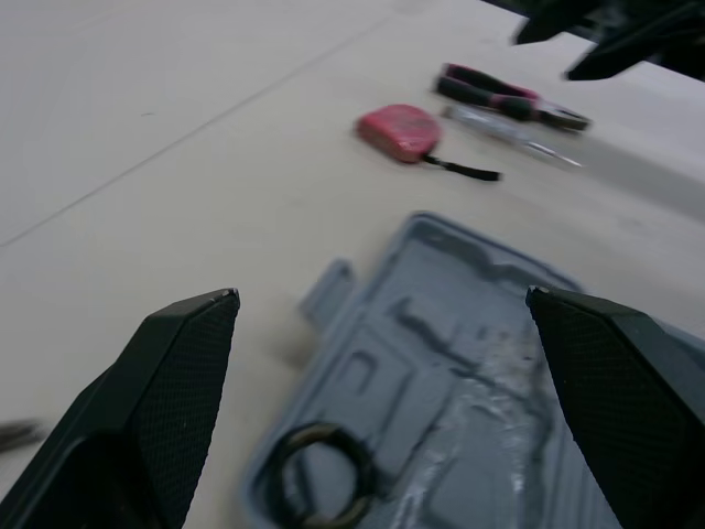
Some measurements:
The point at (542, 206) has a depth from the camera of 335 mm.
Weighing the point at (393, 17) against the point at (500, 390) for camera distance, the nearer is the point at (500, 390).
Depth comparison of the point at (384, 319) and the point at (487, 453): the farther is the point at (384, 319).
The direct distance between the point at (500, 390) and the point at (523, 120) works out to 306 mm.
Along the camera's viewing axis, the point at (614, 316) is 73 mm out.
